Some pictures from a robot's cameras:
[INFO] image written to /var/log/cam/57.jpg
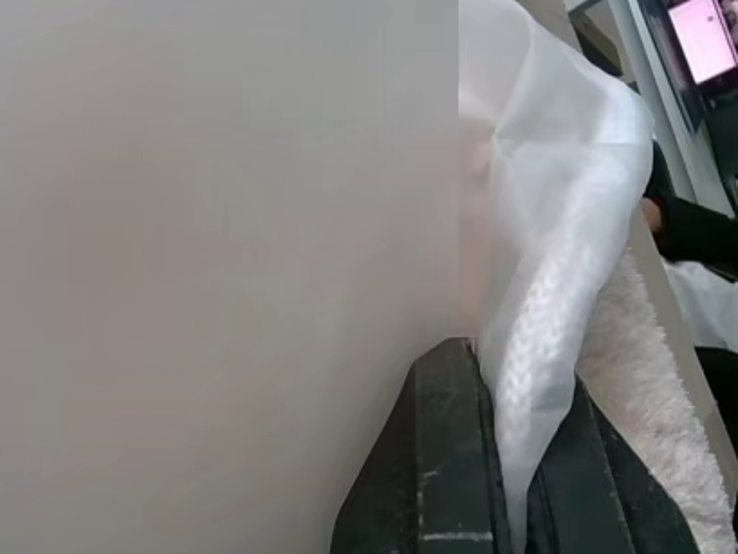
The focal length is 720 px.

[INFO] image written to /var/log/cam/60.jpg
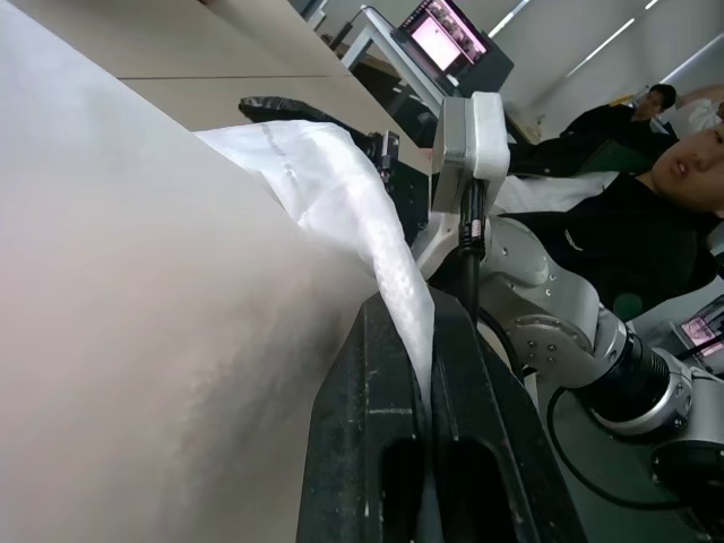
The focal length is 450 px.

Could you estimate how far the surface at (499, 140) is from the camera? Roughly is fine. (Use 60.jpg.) The camera is 147 mm from the surface at (499, 140).
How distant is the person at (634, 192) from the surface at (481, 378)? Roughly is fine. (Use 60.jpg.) About 1065 mm apart.
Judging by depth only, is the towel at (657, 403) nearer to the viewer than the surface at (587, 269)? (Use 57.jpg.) no
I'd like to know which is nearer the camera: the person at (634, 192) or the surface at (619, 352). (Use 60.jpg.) The surface at (619, 352) is nearer the lens.
